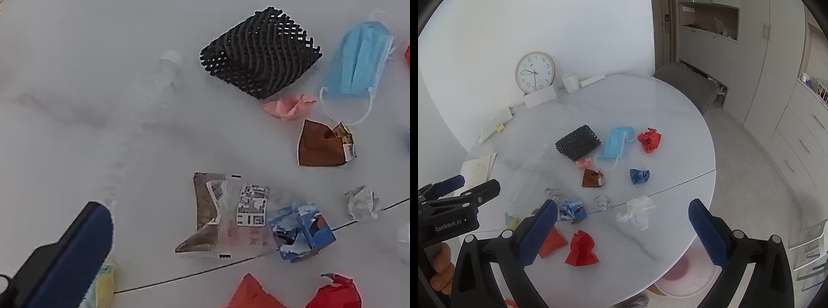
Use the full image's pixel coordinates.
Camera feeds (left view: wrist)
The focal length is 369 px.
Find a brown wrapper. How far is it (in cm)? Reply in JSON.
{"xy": [324, 143], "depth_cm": 40.1}
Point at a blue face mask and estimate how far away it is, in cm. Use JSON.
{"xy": [357, 59], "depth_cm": 43.6}
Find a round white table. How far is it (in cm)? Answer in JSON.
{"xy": [125, 9], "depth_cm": 55.3}
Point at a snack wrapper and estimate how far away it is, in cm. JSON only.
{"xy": [232, 214], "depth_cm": 31.9}
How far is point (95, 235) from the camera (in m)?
0.097
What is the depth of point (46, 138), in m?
0.420
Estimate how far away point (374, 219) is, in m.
0.369
